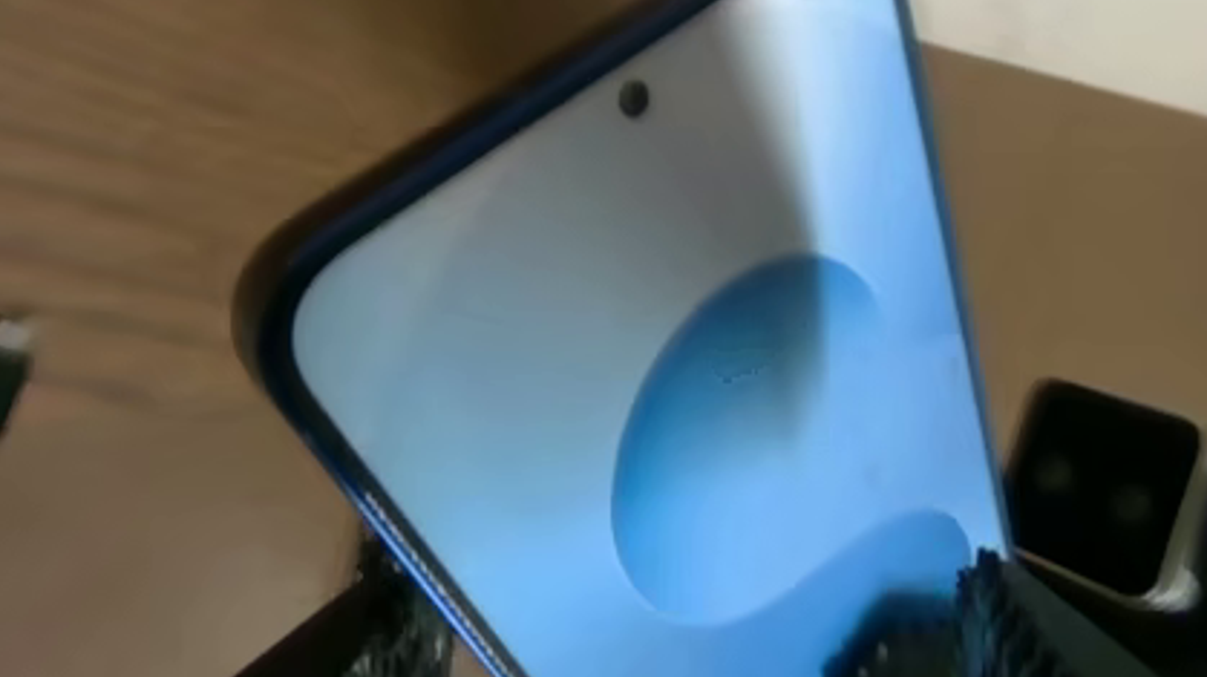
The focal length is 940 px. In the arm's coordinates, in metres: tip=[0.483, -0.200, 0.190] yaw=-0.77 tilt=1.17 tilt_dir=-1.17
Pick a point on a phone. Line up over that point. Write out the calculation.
Phone: pixel (603, 338)
Where the gripper would land: (633, 578)
Error right in the picture ~ 0.010 m (as if seen from straight overhead; perspective puts the point's pixel left of the landing spot)
Error up in the picture ~ 0.025 m
Picture right, in the arm's axes = (cos(yaw), sin(yaw)) = (cos(-0.77), sin(-0.77)) = (0.718, -0.696)
Picture up, in the arm's axes = (-sin(yaw), cos(yaw)) = (0.696, 0.718)
Move = error right * picture right + error up * picture up = 0.010 * (0.718, -0.696) + 0.025 * (0.696, 0.718) = (0.025, 0.011) m
Goal = tip + move = (0.483, -0.200) + (0.025, 0.011) = (0.508, -0.189) m
Length of the move = sqrt(0.025**2 + 0.011**2) = 0.027 m
Lined up already (within 0.02 m)? 0.027 >= 0.02, so no
